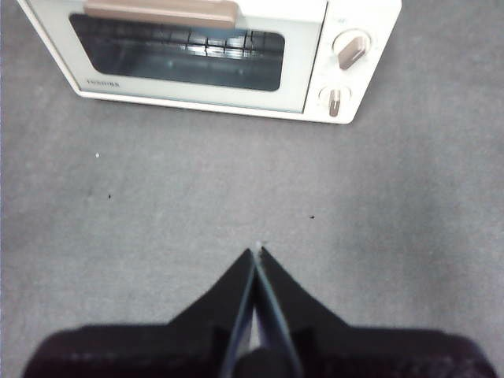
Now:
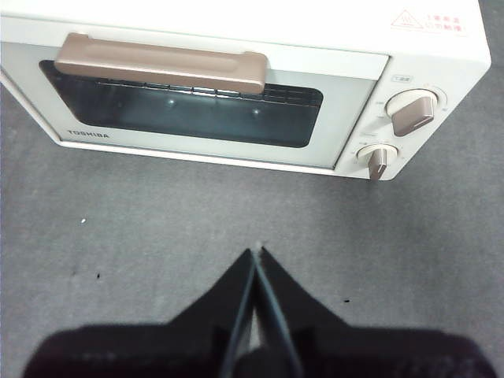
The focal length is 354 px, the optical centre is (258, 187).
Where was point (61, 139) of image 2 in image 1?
[80, 89]
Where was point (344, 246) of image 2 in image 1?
[312, 177]
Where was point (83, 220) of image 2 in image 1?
[98, 156]
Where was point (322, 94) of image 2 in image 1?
[283, 37]
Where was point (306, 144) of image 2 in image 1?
[278, 87]
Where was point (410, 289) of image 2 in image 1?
[365, 209]
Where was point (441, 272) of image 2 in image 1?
[391, 196]
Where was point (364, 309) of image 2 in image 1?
[326, 223]
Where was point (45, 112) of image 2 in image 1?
[69, 61]
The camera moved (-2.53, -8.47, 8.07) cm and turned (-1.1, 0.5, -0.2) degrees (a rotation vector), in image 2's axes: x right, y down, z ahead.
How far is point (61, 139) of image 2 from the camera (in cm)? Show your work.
In image 1: (80, 89)
Lens distortion: small
Corrected for the turn = (80, 89) rotated by (1.1, -0.5, 0.2) degrees = (75, 81)
Parallax in y = 81 - 139 = -58 px
Pixels from centre = 81 - 187 = -106 px
Depth = (focal length * move down - pixels from centre * move ahead) / parallax = (354 * (-8.47) - (-106) * 8.07) / (-58) = (-2998.38 - (-855.42)) / (-58) = -2142.96 / (-58) = 36.9 cm
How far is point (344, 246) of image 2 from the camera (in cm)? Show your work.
In image 1: (312, 177)
Lens distortion: small
Corrected for the turn = (312, 177) rotated by (1.1, -0.5, 0.2) degrees = (309, 170)
Parallax in y = 170 - 246 = -76 px
Pixels from centre = 170 - 187 = -17 px
Depth = (focal length * move down - pixels from centre * move ahead) / parallax = (354 * (-8.47) - (-17) * 8.07) / (-76) = (-2998.38 - (-137.19)) / (-76) = -2861.19 / (-76) = 37.6 cm
